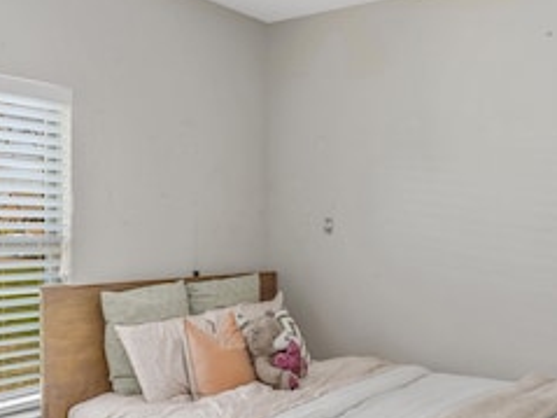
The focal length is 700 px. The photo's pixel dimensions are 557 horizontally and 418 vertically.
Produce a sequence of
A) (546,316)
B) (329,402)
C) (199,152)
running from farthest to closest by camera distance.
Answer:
(199,152) > (546,316) > (329,402)

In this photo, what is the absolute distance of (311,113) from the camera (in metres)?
4.39

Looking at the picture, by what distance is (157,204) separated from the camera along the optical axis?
3.81 m

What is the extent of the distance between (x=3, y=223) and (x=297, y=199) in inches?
73.8

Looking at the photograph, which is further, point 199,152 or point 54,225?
point 199,152

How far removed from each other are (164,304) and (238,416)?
96 cm

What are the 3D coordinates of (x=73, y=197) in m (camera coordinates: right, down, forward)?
(-0.96, -0.05, 3.36)

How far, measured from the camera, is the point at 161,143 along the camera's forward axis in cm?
385

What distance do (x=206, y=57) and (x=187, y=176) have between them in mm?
722

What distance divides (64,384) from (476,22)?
2738 mm

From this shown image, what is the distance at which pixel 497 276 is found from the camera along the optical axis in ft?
11.9

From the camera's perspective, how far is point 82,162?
341 cm

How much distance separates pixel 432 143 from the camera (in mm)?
3869

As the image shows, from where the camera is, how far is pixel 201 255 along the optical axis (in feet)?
13.4

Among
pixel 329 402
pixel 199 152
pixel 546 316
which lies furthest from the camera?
pixel 199 152

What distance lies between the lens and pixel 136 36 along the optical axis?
371cm

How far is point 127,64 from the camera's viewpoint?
3.65 meters

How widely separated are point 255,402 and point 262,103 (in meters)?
2.24

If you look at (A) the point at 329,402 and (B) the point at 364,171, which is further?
(B) the point at 364,171

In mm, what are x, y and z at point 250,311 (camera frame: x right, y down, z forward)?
(-138, 534, 3625)

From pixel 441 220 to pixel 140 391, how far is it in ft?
5.93

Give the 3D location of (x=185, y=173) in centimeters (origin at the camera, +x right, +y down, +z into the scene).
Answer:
(-52, -19, 398)

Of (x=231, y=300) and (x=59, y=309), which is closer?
(x=59, y=309)
